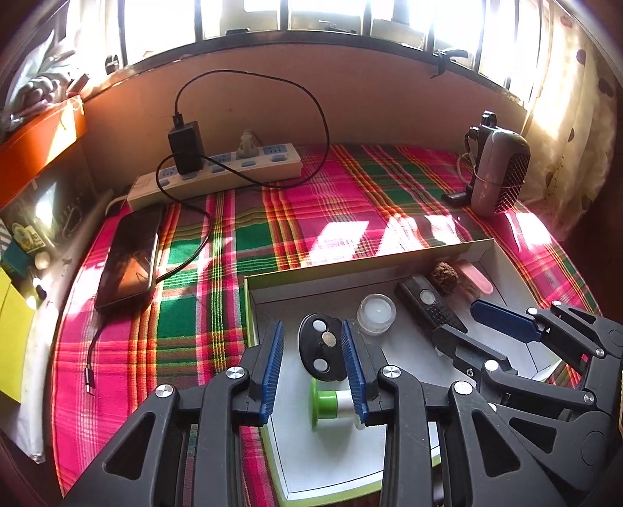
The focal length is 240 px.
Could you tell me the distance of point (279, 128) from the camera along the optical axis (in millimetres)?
367

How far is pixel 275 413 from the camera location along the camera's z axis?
13.0 cm

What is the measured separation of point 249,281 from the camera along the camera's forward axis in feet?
0.53

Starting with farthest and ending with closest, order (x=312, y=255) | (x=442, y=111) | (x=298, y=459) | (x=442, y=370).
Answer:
(x=442, y=111) > (x=312, y=255) > (x=442, y=370) > (x=298, y=459)

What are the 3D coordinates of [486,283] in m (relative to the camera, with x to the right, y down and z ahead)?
(0.154, 0.016, 0.170)

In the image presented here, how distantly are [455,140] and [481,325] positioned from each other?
467mm

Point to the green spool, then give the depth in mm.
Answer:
(331, 404), 114 mm

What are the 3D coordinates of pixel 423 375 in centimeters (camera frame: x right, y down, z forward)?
(8.1, 8.0, 14.7)

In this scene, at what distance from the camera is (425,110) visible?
373mm

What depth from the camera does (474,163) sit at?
284 millimetres

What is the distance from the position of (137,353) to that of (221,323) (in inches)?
3.19

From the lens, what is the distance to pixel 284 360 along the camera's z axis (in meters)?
0.15

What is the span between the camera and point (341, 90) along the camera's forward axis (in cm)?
33.3

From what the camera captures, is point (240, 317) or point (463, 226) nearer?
point (240, 317)

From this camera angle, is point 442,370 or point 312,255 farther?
point 312,255

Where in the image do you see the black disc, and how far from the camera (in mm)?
(321, 349), 141 mm

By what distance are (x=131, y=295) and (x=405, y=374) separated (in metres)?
0.22

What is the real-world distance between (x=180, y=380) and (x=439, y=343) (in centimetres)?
17.7

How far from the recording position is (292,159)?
300mm
